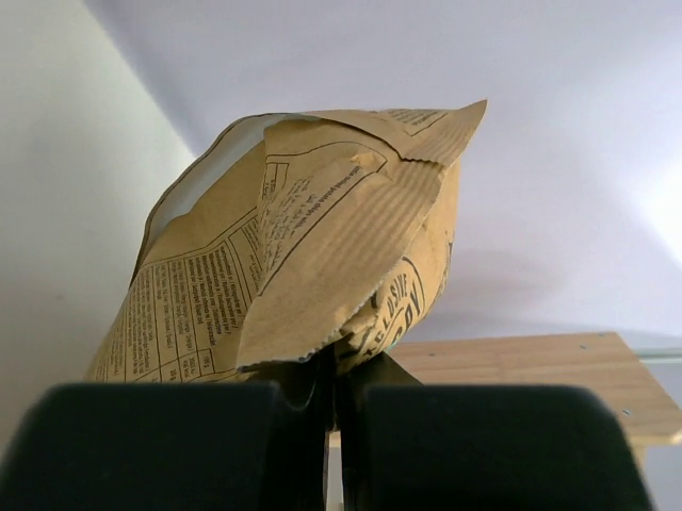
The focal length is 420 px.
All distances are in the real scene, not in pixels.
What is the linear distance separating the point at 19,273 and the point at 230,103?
22.1cm

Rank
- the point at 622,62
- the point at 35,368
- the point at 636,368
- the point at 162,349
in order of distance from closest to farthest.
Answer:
the point at 162,349 → the point at 35,368 → the point at 622,62 → the point at 636,368

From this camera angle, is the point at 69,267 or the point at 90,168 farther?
the point at 90,168

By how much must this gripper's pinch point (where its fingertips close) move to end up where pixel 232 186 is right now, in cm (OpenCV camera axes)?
(-3.8, -4.6, 0.2)

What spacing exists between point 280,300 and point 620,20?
342 mm

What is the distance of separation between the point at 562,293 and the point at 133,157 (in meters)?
0.661

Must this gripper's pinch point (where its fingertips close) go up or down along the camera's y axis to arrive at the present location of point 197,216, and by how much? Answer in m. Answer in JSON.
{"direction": "up", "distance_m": 0.035}

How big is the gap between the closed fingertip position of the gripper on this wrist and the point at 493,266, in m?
0.511

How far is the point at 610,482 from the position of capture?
0.029m

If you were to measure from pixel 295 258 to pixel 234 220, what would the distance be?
0.055 meters

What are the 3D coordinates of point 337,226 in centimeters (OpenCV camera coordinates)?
(-0.1, -0.8, 9.9)

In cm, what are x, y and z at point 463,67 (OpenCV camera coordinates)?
(9.6, -15.2, 32.7)

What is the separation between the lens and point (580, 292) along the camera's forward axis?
2.251 feet

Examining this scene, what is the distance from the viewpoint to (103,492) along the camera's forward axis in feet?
0.094

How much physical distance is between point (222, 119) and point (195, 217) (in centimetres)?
26.2

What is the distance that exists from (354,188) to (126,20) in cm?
29.6

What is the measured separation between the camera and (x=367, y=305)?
0.292ft

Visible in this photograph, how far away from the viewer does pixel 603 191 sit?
1.494 feet

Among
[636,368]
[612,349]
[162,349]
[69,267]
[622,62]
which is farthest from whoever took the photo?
[612,349]

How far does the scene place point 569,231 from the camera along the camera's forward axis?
0.526 meters

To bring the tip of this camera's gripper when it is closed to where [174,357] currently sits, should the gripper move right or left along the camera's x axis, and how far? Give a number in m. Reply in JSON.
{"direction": "left", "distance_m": 0.046}

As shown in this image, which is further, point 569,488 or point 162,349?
point 162,349

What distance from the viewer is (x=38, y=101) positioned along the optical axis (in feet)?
0.753

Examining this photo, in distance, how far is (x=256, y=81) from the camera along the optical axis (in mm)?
343

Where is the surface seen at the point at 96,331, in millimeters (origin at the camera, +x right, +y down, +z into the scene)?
(-153, 45, 256)

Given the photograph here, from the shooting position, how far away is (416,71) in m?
0.332
